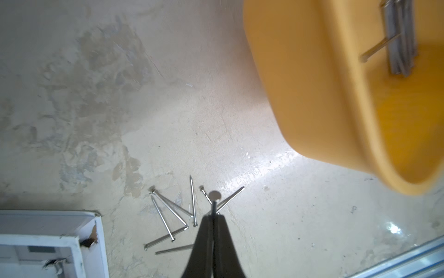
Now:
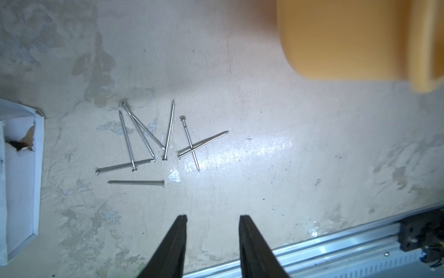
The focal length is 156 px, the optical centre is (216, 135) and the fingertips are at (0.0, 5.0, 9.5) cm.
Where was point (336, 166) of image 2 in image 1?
[369, 189]
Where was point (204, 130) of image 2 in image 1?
[222, 192]
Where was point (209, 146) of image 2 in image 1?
[230, 203]
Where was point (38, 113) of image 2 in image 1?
[96, 215]
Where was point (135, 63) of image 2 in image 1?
[154, 157]
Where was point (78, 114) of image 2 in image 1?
[122, 206]
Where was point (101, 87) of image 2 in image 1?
[134, 183]
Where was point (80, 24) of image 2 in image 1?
[111, 144]
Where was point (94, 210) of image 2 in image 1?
out of view
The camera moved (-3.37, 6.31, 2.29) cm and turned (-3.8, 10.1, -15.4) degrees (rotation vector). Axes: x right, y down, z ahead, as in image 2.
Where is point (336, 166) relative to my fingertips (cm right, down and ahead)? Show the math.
In image 1: (369, 189)
Lens distortion: small
Corrected for the turn = (369, 189) rotated by (3.8, -10.1, 15.4) degrees = (305, 201)
Parallax in y = 201 - 166 = 35 px
Pixels from centre = 201 - 135 = 66 px
Depth = (focal length · move down - pixels from centre · move ahead) / parallax = (156 · 6.31 - 66 · 2.29) / 35 = (984.36 - 151.14) / 35 = 833.22 / 35 = 23.8 cm
Right of the camera ≈ 18.6 cm
Down from the camera ≈ 4.5 cm
Offset = (right, down, depth) - fingertips = (18.6, 4.5, 23.8) - (0.0, 5.0, 9.5) = (18.6, -0.5, 14.3) cm
Would the fingertips close on that exact spot? no
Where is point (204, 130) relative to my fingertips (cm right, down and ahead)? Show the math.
In image 1: (222, 192)
Lens distortion: small, but non-square pixels can throw off triangulation
Depth by eye ≈ 20.6 cm
Right of the camera = (x - centre x) · depth / focal length = (204 - 216) · 20.6 / 156 = -1.6 cm
Down from the camera = (y - centre y) · depth / focal length = (130 - 135) · 20.6 / 156 = -0.7 cm
Offset = (right, down, depth) - fingertips = (-1.6, -0.7, 20.6) - (0.0, 5.0, 9.5) = (-1.6, -5.7, 11.1) cm
Would the fingertips close on that exact spot? no
